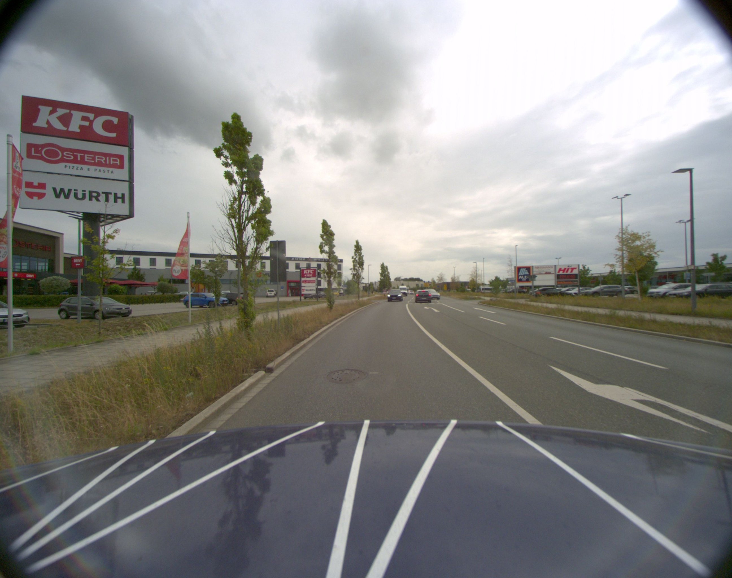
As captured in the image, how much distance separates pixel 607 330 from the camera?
10.1 meters

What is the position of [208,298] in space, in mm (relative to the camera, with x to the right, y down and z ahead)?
(-15837, 688, 25608)

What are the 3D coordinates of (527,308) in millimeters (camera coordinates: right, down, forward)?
(11700, 1185, 18797)

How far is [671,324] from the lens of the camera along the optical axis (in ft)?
34.2

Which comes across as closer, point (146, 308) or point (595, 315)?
point (595, 315)

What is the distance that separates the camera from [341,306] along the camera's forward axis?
886 inches

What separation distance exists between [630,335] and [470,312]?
8.85 metres

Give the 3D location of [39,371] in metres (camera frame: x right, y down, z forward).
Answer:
(-6.75, 1.63, 5.29)

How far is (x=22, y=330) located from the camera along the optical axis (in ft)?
39.2

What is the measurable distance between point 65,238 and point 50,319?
28693 millimetres

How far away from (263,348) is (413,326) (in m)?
6.90

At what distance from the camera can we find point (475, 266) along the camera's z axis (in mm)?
61943

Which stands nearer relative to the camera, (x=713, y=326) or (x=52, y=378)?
(x=52, y=378)

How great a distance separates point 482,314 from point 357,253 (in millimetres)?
16386

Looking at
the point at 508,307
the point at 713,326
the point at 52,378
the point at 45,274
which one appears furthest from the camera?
the point at 45,274

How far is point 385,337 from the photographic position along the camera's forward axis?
8882 mm

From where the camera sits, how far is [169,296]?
34.7m

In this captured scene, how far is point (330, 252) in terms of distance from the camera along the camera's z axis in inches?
692

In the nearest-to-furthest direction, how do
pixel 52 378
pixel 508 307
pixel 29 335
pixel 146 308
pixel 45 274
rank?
pixel 52 378 < pixel 29 335 < pixel 508 307 < pixel 146 308 < pixel 45 274

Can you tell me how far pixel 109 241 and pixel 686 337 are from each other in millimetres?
21627

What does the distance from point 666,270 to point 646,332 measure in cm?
9111

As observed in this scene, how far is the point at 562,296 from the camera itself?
2630 cm

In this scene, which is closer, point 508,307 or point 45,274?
point 508,307
